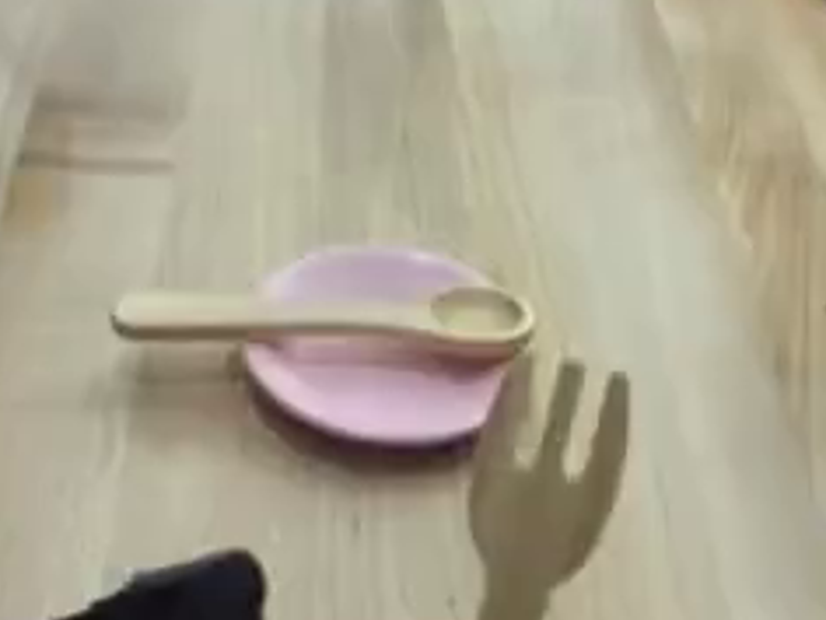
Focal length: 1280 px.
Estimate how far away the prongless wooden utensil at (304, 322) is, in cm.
33.2
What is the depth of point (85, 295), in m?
0.352
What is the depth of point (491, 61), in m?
0.483
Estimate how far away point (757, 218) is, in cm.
44.0
